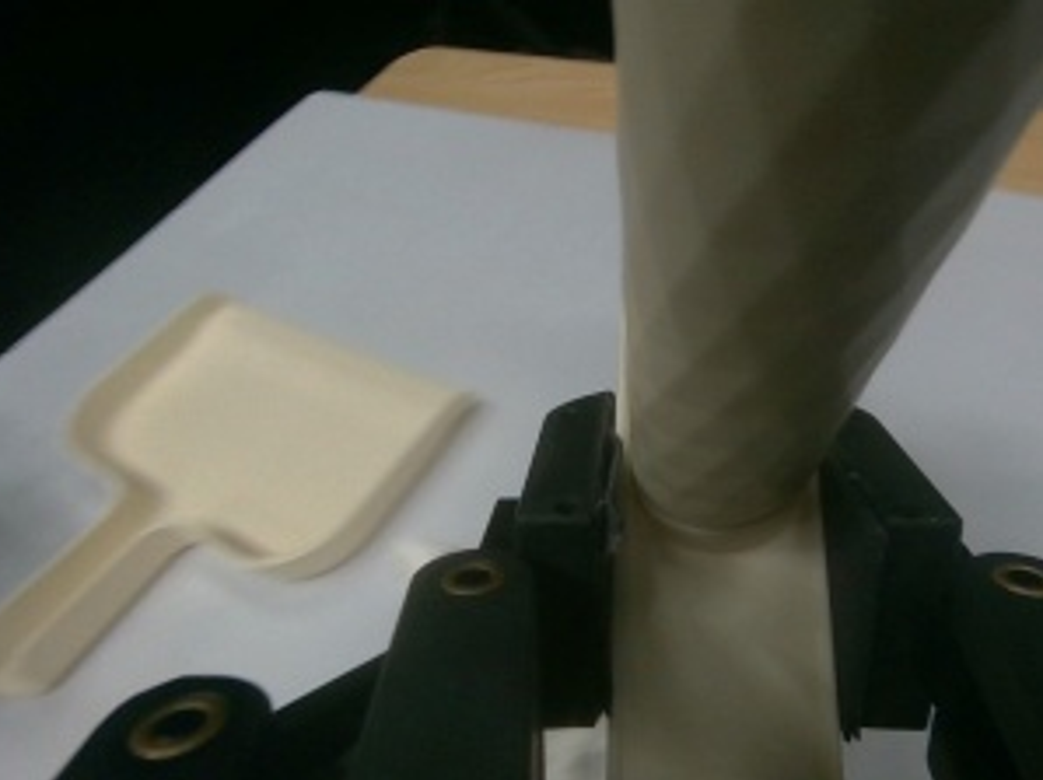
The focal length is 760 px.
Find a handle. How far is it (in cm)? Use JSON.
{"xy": [15, 655], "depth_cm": 27.1}
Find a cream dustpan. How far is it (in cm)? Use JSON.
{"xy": [267, 438], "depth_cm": 32.6}
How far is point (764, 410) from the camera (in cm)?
6.5
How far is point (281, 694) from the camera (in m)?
0.255
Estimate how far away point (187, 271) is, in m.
0.420
